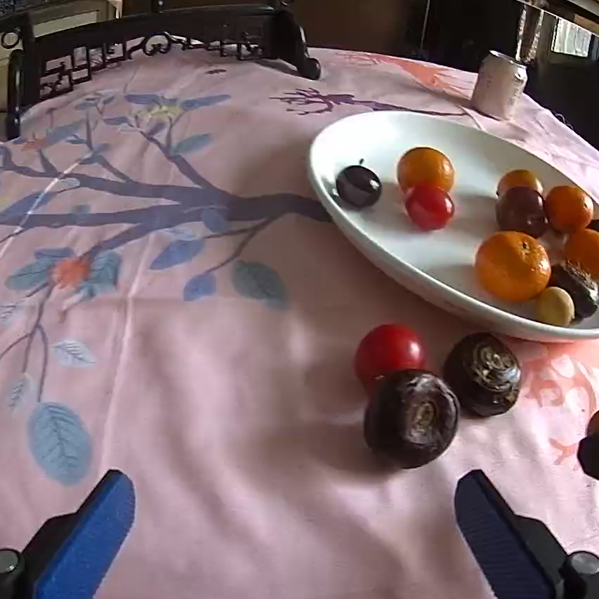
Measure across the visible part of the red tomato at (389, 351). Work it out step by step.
Real size ~ 3.1 cm
Edge pixels: (354, 366), (420, 339)
Size in pixels = sqrt((420 - 354)**2 + (366 - 339)**2) = 71 px
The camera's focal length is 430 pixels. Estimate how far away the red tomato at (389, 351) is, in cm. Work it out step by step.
Depth = focal length * real size / size in pixels = 430 * 3.1 / 71 = 18.8 cm
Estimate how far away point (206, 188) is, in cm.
27.9
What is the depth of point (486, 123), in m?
0.439
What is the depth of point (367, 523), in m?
0.155
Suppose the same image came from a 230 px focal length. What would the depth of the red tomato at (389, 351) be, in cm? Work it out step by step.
Depth = focal length * real size / size in pixels = 230 * 3.1 / 71 = 10.0 cm
